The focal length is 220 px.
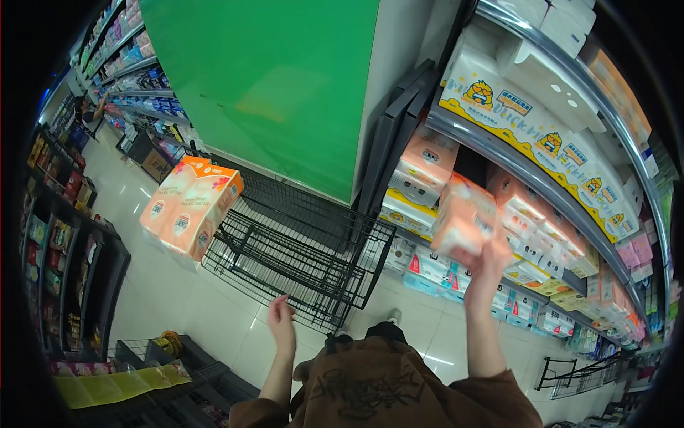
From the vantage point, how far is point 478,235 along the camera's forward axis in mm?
356

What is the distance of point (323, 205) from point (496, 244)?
2.135ft

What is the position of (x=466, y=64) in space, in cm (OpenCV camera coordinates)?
(21.4, -31.4, 28.3)

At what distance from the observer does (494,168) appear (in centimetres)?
67.2

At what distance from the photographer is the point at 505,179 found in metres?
0.570

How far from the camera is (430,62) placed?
0.600m

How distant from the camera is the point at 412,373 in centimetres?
31.9

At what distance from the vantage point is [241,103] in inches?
32.39

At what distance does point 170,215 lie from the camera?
50.1 cm

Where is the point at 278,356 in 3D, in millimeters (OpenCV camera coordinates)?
(-167, 282, 408)

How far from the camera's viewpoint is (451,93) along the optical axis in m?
0.370

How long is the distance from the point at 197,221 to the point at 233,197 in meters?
0.178

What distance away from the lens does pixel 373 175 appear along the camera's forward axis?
2.210ft

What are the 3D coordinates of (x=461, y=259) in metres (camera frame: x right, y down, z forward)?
(0.202, 0.056, 0.371)

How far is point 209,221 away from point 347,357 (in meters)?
0.542

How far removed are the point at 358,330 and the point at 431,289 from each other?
57.4cm

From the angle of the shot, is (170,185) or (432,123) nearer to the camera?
(432,123)

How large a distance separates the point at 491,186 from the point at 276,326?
792 mm

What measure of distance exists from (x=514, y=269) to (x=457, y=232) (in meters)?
0.793
